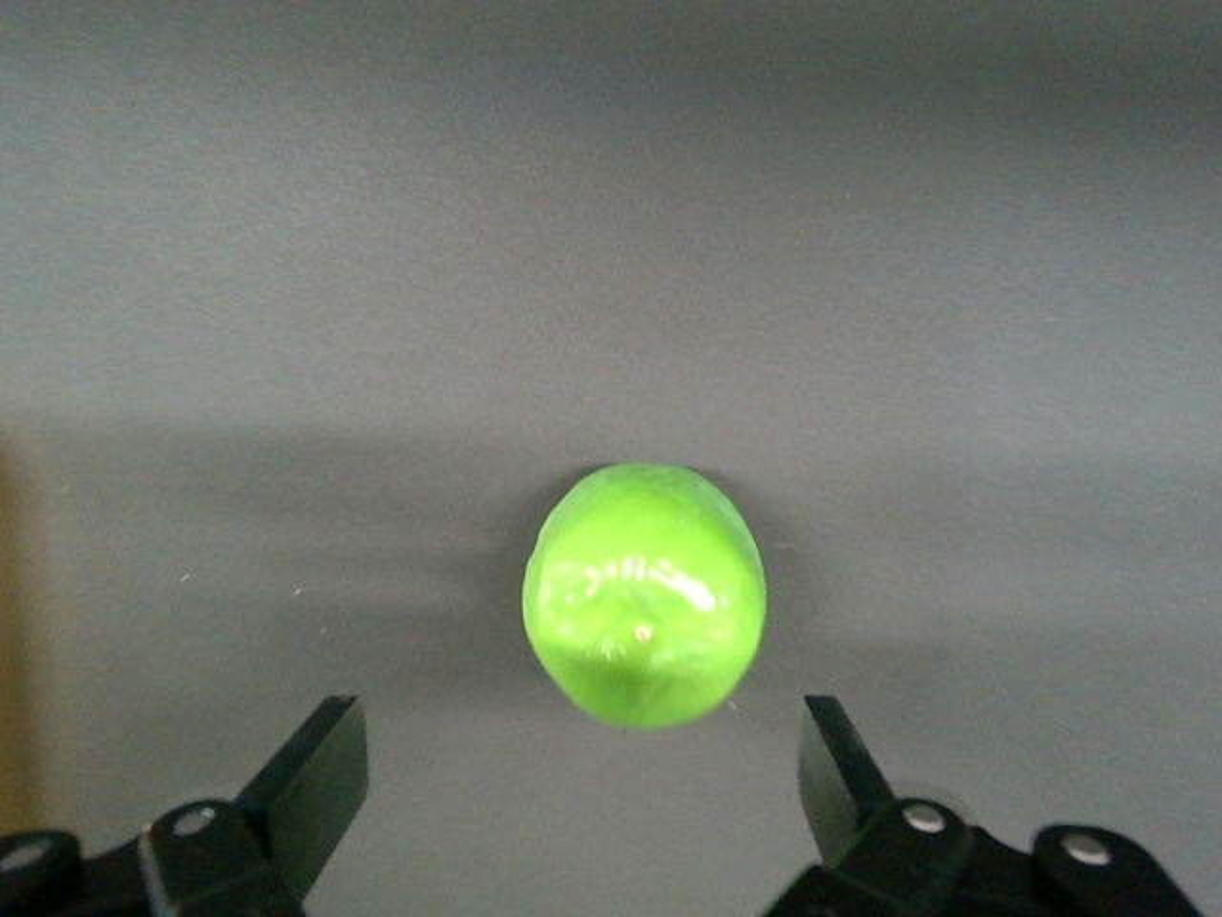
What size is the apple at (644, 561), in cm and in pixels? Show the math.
Actual span ≈ 7.5 cm
Edge pixels: (644, 465), (644, 728)
Apparent span = 728 − 465 = 263 px
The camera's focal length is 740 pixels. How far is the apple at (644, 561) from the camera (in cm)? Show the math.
Depth = focal length × actual span / apparent span = 740 × 7.5 / 263 = 21.1 cm
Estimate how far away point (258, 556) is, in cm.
26.4
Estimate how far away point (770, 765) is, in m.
0.273
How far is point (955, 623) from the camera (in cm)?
26.2
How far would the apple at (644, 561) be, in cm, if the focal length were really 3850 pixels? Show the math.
Depth = focal length × actual span / apparent span = 3850 × 7.5 / 263 = 109.8 cm
